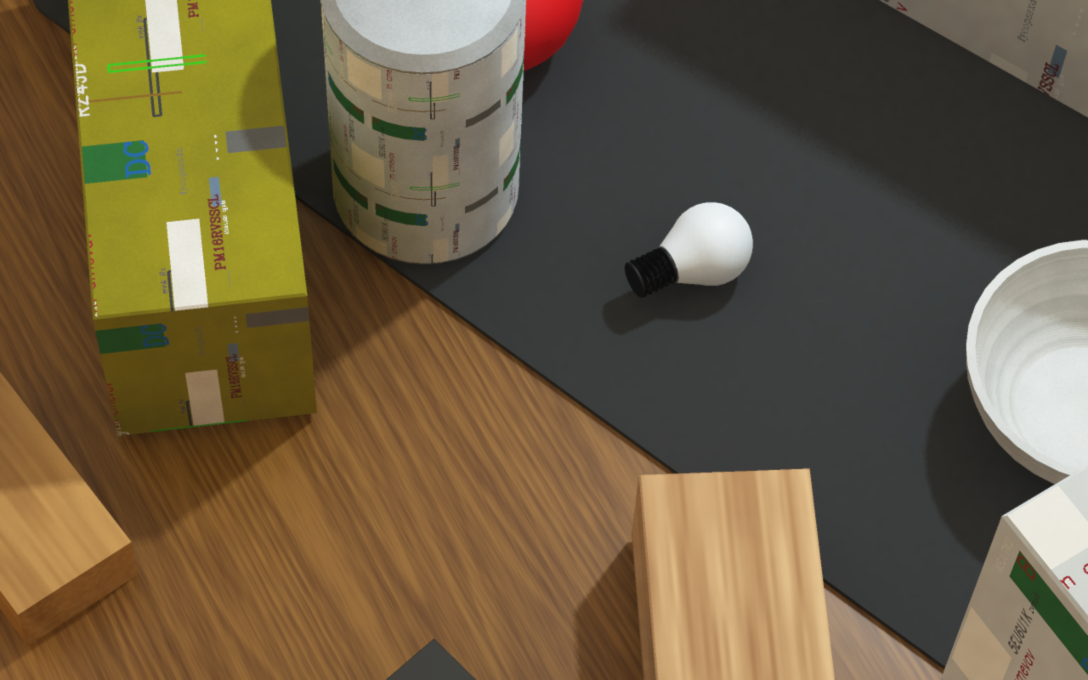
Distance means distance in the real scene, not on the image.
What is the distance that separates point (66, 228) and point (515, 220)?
159mm

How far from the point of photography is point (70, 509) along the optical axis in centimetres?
91.3

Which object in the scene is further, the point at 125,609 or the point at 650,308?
the point at 650,308

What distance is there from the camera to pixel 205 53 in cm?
93.7

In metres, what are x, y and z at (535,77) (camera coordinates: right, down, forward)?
(-0.003, -0.096, 1.032)

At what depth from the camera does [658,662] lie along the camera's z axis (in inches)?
34.18

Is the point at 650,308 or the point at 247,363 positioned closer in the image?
the point at 247,363

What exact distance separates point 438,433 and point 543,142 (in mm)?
124

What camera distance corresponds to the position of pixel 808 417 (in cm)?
96.3

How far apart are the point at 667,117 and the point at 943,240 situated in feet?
0.360

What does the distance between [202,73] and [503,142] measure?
0.337 feet

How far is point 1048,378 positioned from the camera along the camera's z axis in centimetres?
96.9

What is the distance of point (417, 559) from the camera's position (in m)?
0.934

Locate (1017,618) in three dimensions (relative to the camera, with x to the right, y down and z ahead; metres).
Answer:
(0.104, 0.061, 0.620)

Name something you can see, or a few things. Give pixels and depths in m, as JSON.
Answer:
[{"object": "bulb", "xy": [695, 251], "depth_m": 0.967}]

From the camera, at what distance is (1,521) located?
91.0cm

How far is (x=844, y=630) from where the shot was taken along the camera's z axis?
0.925 m
